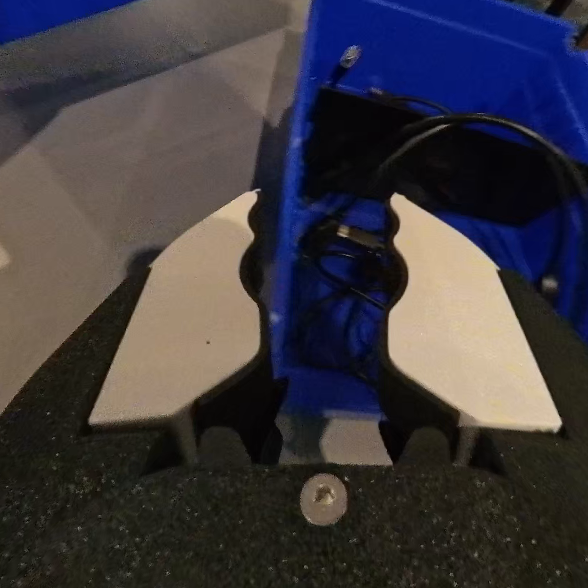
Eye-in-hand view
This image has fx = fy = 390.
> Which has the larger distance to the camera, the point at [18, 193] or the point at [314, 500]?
the point at [18, 193]
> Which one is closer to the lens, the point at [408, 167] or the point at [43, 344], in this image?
the point at [43, 344]
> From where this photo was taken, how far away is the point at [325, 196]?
~26.6 cm
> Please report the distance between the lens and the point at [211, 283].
~9.0 cm
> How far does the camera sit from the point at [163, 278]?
~9.2 cm
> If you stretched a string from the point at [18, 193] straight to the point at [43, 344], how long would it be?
~9.4 cm
